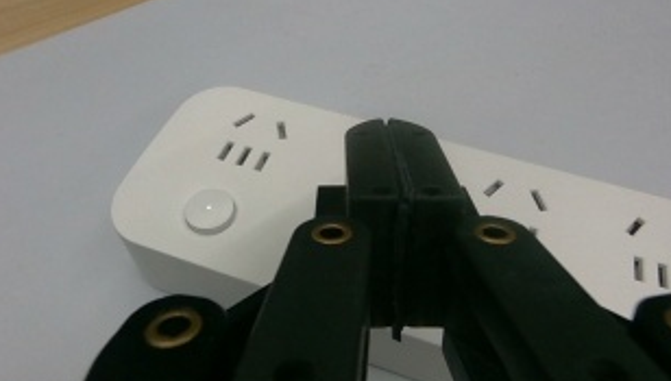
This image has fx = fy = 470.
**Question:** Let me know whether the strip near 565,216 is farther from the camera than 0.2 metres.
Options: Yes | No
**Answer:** No

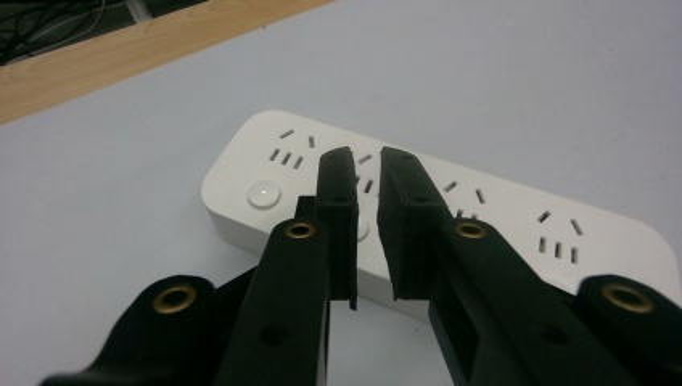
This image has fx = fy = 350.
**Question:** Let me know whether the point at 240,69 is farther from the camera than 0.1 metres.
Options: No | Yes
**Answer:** Yes

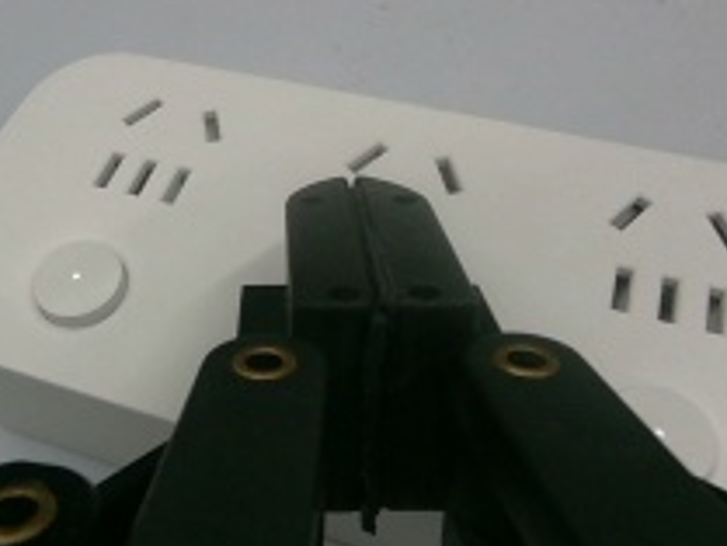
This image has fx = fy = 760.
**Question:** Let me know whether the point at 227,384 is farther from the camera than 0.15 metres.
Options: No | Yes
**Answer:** No

